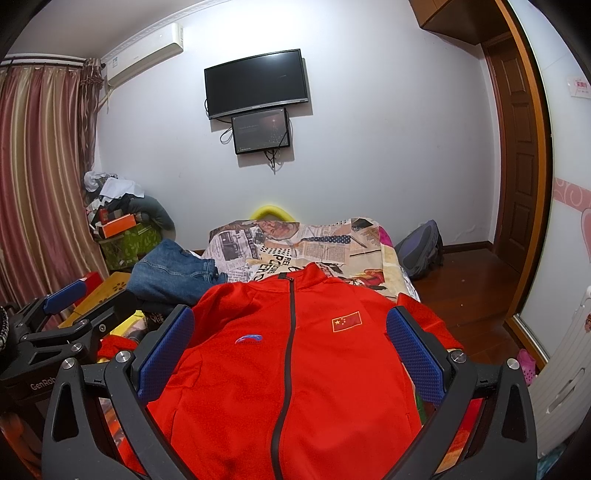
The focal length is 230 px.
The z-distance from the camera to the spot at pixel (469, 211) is 1.52 m.
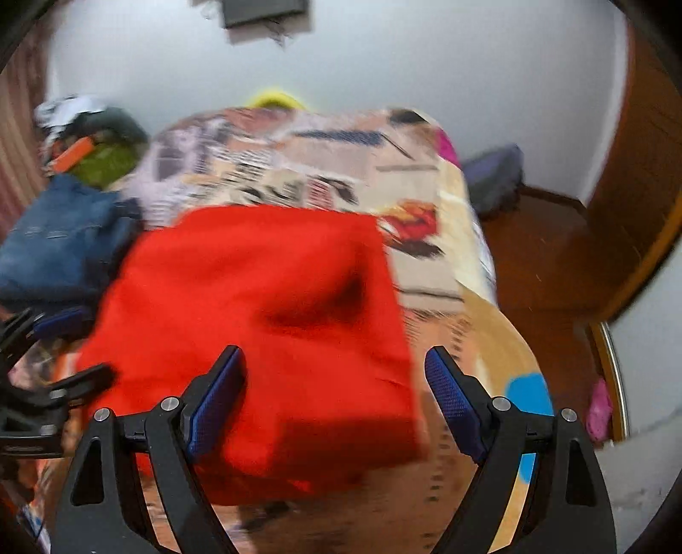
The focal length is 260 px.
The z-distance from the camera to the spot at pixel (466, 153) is 1.18 m.
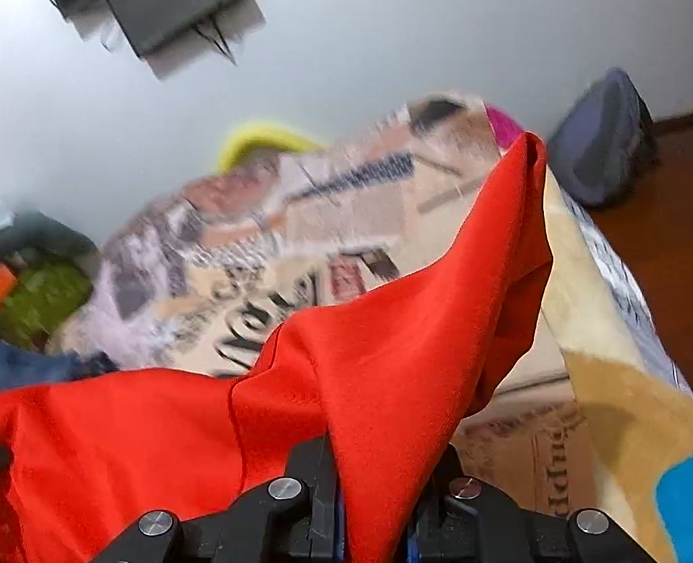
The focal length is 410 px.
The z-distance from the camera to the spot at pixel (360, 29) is 1.09 m.
